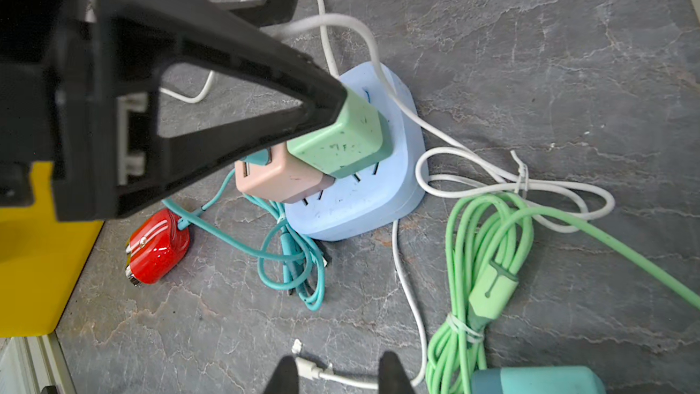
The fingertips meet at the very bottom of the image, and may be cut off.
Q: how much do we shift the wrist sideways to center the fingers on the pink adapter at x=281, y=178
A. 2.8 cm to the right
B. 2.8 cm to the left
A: B. 2.8 cm to the left
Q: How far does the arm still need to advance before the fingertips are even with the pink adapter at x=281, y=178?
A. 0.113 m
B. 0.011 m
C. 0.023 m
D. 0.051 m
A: A. 0.113 m
